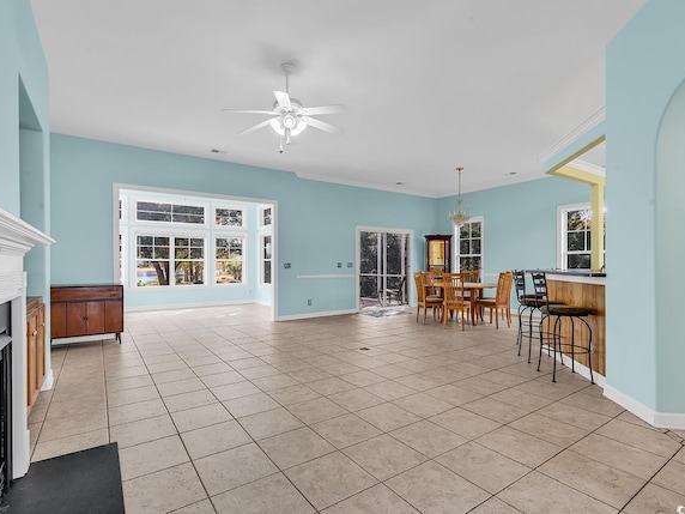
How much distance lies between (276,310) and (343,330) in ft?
4.98

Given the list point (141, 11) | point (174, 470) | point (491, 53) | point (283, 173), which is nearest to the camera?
point (174, 470)

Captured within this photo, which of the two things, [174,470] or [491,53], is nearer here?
[174,470]

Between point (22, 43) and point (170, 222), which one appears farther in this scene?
point (170, 222)

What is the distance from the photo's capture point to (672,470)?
6.99ft

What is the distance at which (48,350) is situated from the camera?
11.5 feet

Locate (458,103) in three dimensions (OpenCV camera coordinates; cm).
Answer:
(130, -174, 427)

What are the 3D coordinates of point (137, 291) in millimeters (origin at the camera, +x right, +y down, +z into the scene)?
(-4750, 802, 8424)

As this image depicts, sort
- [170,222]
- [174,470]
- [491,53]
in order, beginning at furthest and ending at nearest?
[170,222], [491,53], [174,470]

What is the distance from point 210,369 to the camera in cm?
399

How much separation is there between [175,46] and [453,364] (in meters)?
4.13

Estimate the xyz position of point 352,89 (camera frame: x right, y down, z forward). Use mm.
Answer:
(100, -1741, 3874)

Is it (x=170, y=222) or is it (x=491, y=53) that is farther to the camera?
(x=170, y=222)

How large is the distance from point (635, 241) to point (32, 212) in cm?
495

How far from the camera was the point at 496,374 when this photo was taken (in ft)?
12.7

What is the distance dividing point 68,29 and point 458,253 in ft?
28.0

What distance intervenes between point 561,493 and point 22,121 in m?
4.58

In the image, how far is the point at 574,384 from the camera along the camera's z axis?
3.61 m

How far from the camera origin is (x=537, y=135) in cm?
537

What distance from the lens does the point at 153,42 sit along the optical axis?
9.85 ft

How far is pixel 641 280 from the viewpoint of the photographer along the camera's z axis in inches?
111

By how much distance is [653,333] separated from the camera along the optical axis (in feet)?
8.84

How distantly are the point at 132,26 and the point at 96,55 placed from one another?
0.64 metres
